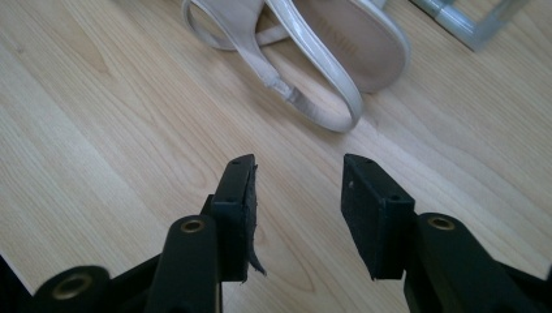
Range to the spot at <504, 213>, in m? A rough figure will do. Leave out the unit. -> 0.17
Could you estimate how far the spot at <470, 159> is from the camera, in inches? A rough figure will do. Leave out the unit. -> 7
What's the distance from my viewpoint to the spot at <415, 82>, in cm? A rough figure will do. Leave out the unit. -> 19
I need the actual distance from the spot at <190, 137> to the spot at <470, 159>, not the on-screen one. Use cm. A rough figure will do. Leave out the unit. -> 18
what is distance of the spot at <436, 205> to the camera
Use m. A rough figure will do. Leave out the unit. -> 0.17
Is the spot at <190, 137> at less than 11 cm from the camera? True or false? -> False.
